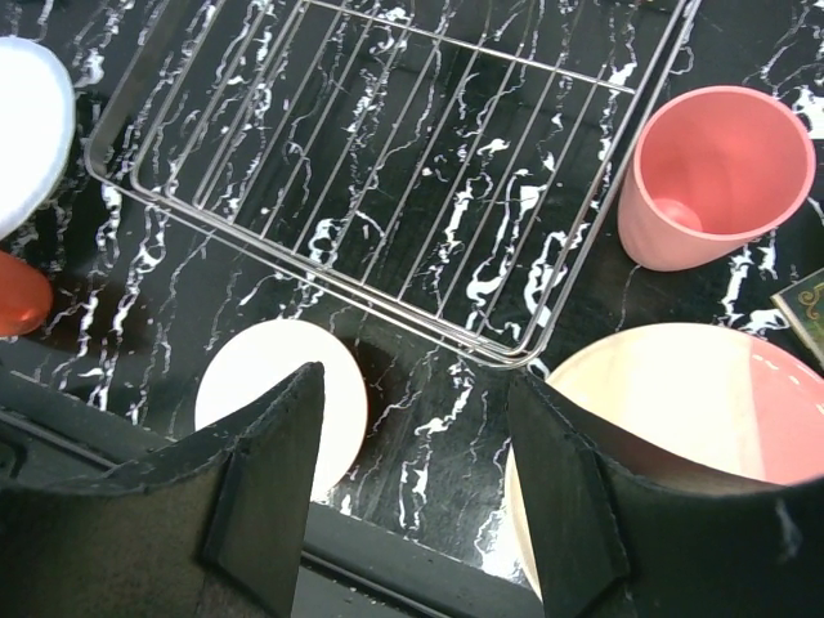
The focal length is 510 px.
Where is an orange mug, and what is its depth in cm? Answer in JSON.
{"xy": [27, 296], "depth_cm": 41.7}
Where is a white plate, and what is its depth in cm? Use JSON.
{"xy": [35, 83], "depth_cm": 45.9}
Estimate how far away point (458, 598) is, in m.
0.328
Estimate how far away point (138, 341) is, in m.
0.417
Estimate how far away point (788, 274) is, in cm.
31.6
